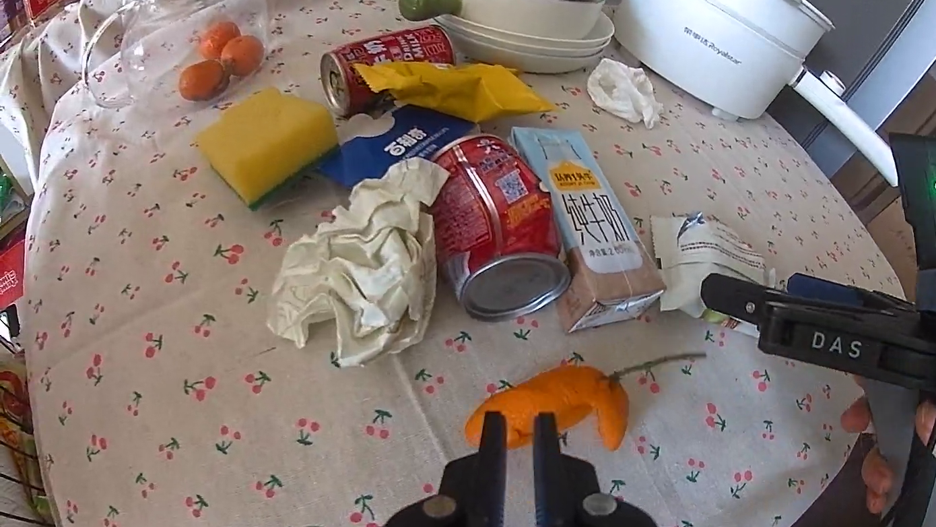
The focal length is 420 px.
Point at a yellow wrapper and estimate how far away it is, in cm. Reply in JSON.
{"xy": [477, 94], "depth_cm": 21.6}
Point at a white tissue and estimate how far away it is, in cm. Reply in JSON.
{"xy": [364, 269], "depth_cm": 15.0}
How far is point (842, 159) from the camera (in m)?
0.456
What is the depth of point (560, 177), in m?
0.208
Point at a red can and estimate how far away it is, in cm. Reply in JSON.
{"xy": [499, 249], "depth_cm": 16.8}
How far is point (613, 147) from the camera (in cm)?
28.4
